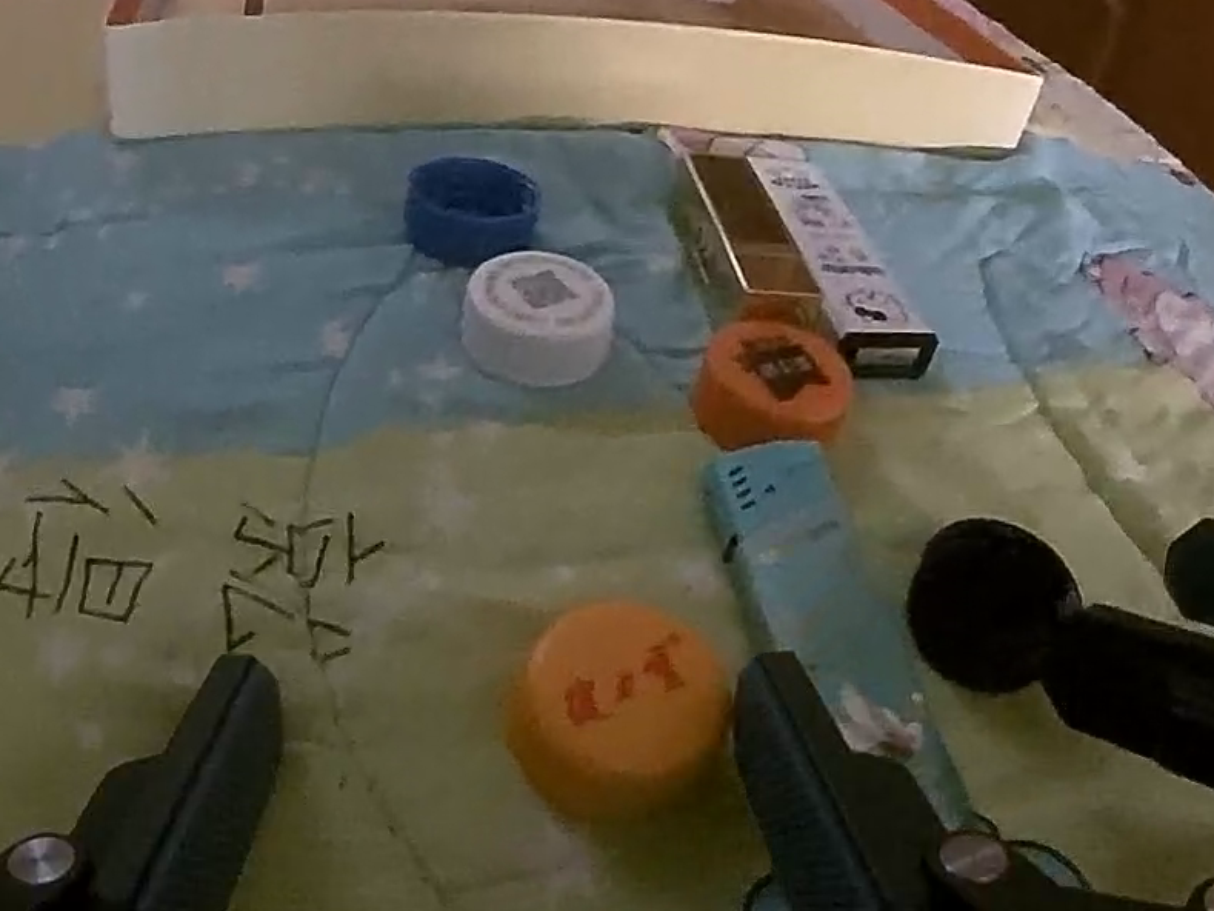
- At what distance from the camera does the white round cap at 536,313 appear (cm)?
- 17cm.
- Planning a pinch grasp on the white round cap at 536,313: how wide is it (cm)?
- 3cm.
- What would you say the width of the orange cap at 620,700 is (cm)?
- 3cm.
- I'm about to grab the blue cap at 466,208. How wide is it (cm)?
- 3cm.
